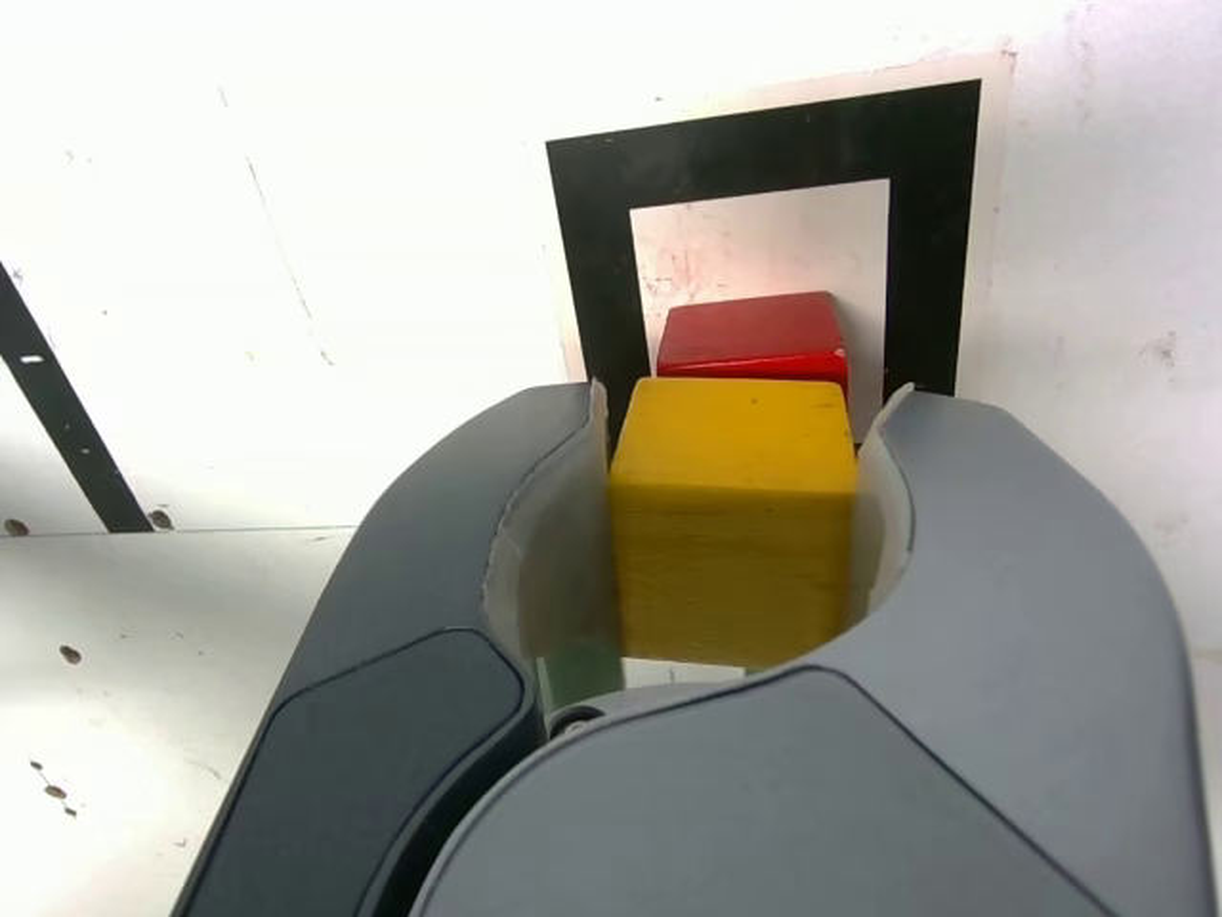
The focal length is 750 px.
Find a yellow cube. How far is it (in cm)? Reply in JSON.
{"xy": [732, 469], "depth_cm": 11.9}
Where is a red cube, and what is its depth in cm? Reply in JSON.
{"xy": [770, 335], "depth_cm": 16.6}
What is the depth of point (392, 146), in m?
0.18
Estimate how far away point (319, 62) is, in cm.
17.7
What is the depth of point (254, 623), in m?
0.29
